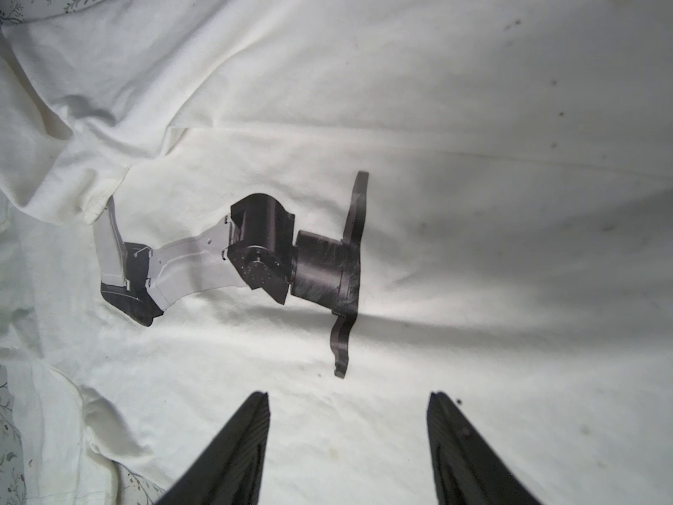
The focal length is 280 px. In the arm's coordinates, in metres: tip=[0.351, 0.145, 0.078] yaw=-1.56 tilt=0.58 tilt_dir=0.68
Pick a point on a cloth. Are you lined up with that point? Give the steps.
Cloth: at (563, 286)
Spot straight below the gripper: (392, 342)
Gap right in the image ≈ 0.077 m
Gap up in the image ≈ 0.032 m
Image right, in the arm's axes = (cos(yaw), sin(yaw)) = (cos(-1.56), sin(-1.56)) = (0.011, -1.000)
Image up, in the arm's axes = (-sin(yaw), cos(yaw)) = (1.000, 0.011)
Move = gap right * image right + gap up * image up = 0.077 * (0.011, -1.000) + 0.032 * (1.000, 0.011) = (0.033, -0.077) m
Target = tip + move = (0.351, 0.145) + (0.033, -0.077) = (0.384, 0.068) m
Distance to move = sqrt(0.033^2 + (-0.077)^2) = 0.084 m
Lined up (within 0.02 m)? 0.084 >= 0.02, so no
